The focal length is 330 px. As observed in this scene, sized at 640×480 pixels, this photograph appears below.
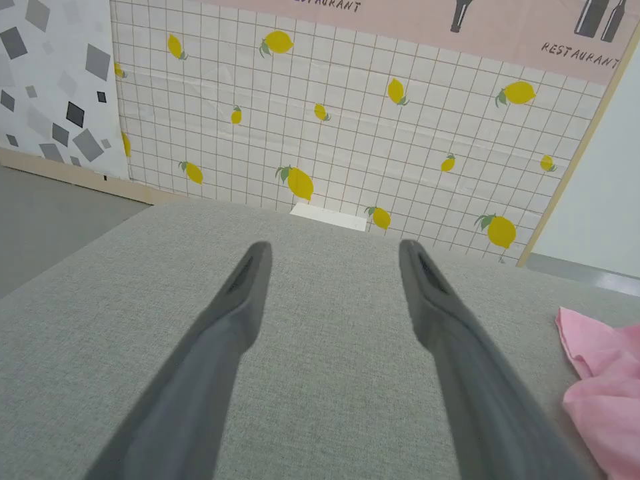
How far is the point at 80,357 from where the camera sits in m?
0.231

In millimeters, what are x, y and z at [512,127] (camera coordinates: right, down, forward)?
(471, -278, 778)

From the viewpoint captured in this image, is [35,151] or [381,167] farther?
[35,151]

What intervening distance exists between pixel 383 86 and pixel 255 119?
0.357 m

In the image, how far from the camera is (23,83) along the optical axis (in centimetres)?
97.4

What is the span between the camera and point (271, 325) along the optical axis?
27.8cm

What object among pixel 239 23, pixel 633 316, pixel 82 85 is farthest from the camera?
pixel 82 85

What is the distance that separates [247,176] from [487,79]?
27.12 inches

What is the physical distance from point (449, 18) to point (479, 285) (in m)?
0.646

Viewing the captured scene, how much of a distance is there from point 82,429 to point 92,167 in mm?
1160

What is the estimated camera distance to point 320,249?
1.282 ft

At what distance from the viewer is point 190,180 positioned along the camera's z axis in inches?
40.81

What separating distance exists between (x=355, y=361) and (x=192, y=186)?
0.946 meters

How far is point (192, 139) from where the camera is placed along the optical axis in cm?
96.3

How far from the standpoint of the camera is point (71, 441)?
185 mm

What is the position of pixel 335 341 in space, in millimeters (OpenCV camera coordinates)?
(12, 83, 271)

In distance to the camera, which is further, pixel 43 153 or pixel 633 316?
pixel 43 153

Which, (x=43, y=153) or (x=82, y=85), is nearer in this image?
(x=82, y=85)

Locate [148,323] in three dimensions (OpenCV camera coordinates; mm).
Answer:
(-139, 67, 263)

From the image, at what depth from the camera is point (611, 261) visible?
1070 millimetres

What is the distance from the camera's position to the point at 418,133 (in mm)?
831

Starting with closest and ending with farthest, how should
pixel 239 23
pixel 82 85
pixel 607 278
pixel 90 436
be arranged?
pixel 90 436 → pixel 239 23 → pixel 82 85 → pixel 607 278

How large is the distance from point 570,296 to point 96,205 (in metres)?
1.273
